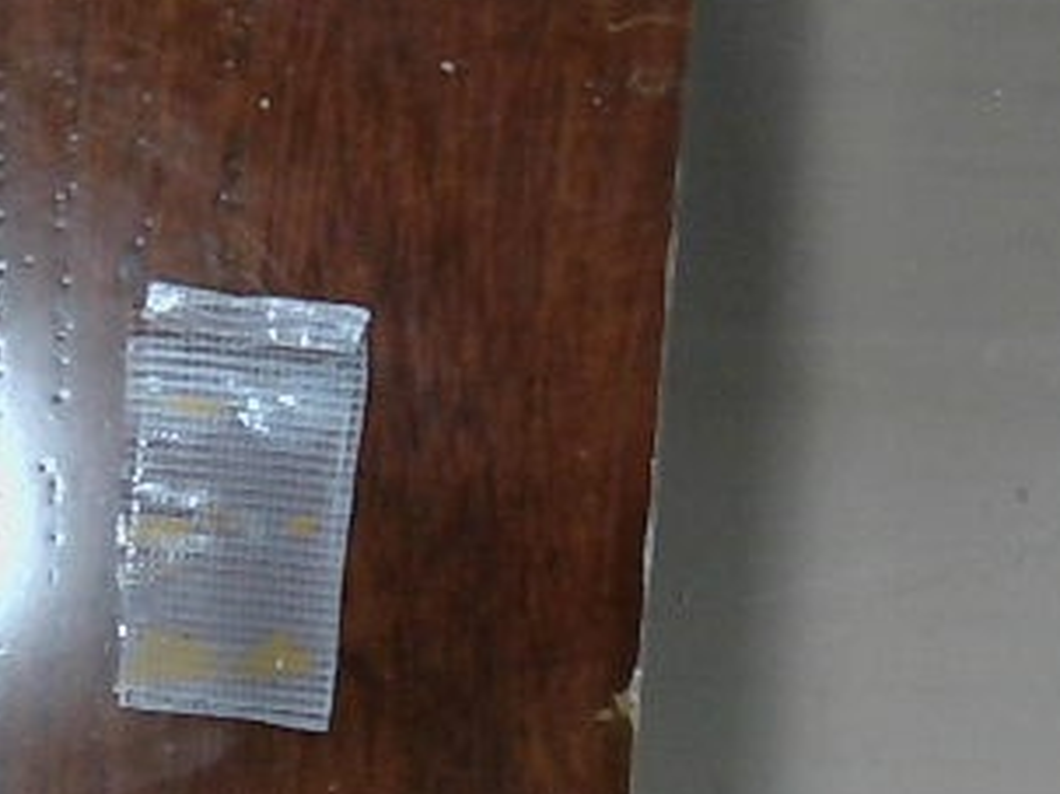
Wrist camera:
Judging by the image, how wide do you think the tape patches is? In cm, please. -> 3.2 cm.
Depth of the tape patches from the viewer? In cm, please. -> 23.2 cm.
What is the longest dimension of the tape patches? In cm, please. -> 5.9 cm.
